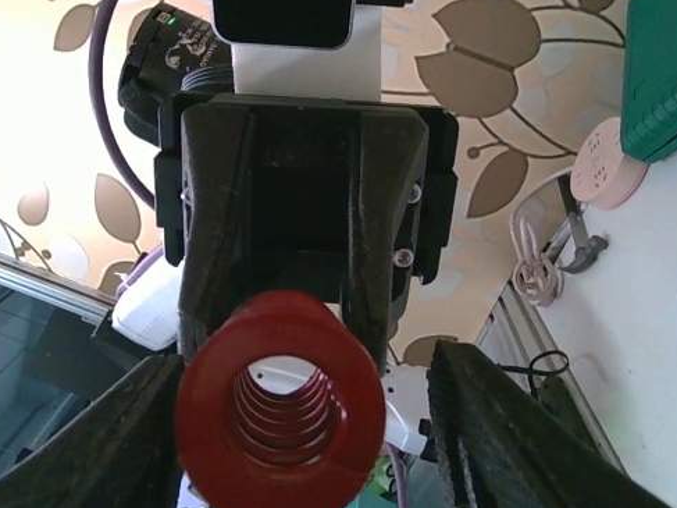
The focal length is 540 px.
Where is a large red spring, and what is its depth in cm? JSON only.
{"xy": [267, 457], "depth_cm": 8.4}
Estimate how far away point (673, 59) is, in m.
0.483
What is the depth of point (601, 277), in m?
0.553
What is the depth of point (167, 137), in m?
0.178
